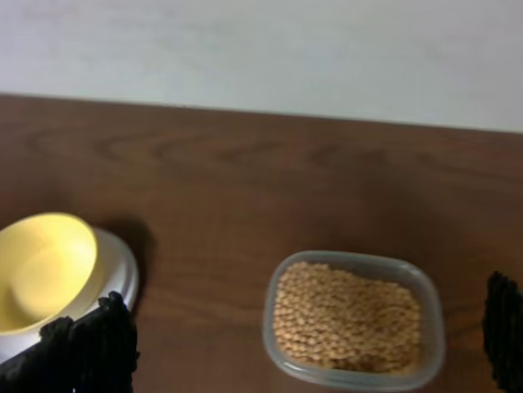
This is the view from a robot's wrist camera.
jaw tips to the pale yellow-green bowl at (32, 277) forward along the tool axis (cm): 22
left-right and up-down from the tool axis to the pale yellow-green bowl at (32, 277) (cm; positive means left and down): (28, 16)
